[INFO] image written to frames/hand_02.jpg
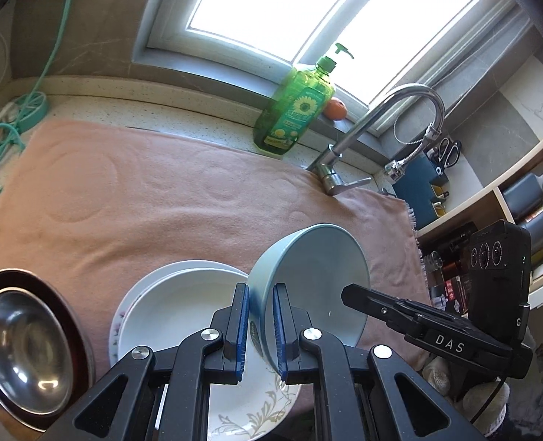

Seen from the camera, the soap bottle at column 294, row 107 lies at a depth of 39.6 cm.
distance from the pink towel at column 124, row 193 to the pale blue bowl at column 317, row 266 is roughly 24.8 cm
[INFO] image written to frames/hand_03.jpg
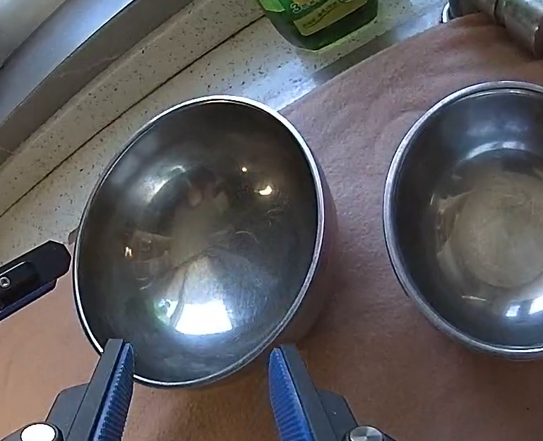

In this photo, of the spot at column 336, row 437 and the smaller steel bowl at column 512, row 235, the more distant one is the smaller steel bowl at column 512, row 235.
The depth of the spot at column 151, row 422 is 24.8 cm.
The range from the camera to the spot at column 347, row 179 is 24.7 cm.
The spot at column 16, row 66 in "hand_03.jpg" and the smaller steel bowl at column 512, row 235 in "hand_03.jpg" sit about 48.4 cm from each other.
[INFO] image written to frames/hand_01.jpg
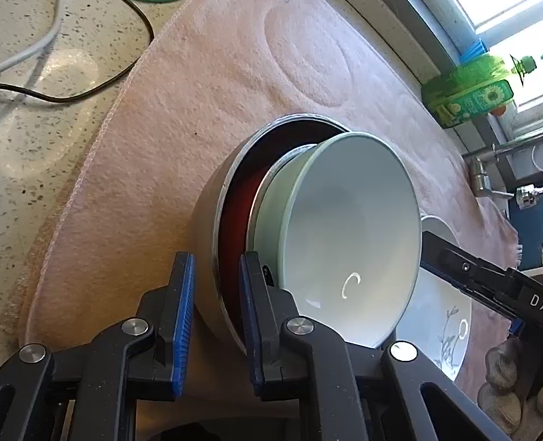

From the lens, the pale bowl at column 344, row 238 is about 18.6 cm away.
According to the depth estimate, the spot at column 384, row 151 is 16.8 cm from the camera.
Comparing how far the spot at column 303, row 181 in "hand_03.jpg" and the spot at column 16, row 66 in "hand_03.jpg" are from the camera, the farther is the spot at column 16, row 66 in "hand_03.jpg".
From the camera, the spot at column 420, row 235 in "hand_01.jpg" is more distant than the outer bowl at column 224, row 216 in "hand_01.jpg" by 4.9 cm.
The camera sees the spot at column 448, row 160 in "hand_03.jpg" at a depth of 18.0 cm.
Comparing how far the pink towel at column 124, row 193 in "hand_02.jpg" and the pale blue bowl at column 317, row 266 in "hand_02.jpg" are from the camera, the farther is the pink towel.
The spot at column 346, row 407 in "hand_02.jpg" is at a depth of 4.2 cm.
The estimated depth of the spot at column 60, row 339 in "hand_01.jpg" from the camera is 14.1 cm.
